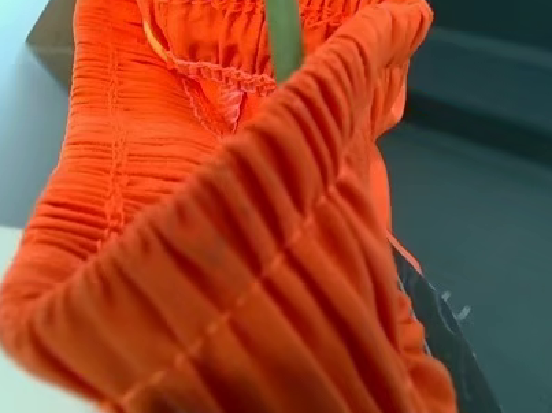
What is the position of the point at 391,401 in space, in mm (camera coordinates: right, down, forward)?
(19, 33, 94)

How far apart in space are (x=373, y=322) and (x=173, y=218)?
0.039 m

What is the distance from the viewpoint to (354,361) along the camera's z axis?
94 millimetres

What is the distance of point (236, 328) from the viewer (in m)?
0.087

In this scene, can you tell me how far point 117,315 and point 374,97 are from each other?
0.238 feet

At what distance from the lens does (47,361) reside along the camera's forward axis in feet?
0.280

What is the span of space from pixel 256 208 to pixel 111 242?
0.080ft

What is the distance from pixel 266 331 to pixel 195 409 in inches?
0.63

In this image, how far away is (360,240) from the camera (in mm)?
103

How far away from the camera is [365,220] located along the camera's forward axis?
106mm

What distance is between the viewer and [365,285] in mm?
99

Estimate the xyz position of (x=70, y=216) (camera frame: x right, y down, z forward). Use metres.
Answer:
(-0.045, 0.002, 0.117)

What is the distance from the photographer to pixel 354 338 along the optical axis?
94 mm

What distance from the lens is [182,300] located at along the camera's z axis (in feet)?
0.277

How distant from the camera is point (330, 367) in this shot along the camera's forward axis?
0.092 m

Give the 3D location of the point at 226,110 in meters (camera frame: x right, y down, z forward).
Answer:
(-0.012, -0.023, 0.127)
